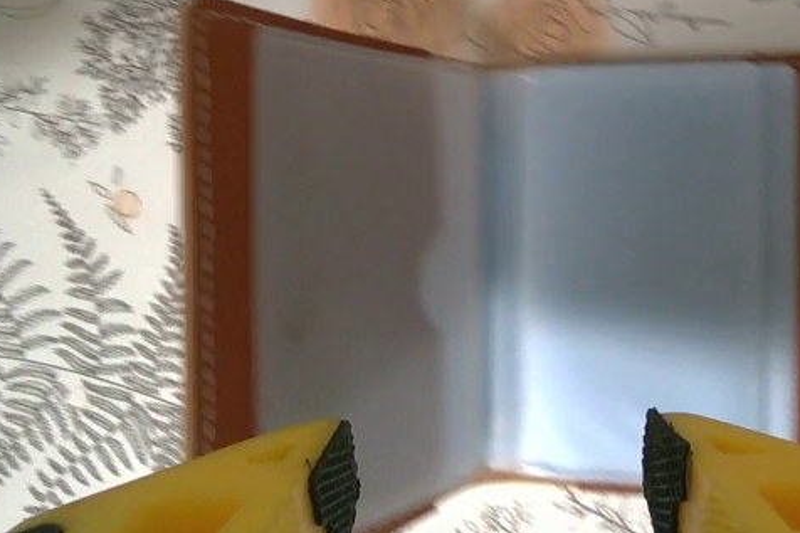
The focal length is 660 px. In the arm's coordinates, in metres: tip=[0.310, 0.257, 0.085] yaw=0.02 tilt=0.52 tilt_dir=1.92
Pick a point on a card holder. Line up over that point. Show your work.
Card holder: at (505, 283)
Spot straight below the gripper: (549, 352)
Error right in the picture ≈ -0.012 m
Error up in the picture ≈ 0.017 m
Picture right, in the arm's axes = (cos(yaw), sin(yaw)) = (cos(0.02), sin(0.02)) = (1.000, 0.020)
Picture up, in the arm's axes = (-sin(yaw), cos(yaw)) = (-0.020, 1.000)
Move = error right · picture right + error up · picture up = -0.012 · (1.000, 0.020) + 0.017 · (-0.020, 1.000) = (-0.012, 0.017) m
New position = tip + move = (0.310, 0.257) + (-0.012, 0.017) = (0.298, 0.274) m
Distance to move = √((-0.012)² + 0.017²) = 0.021 m
Lined up already (within 0.02 m)? 0.021 ≥ 0.02, so no
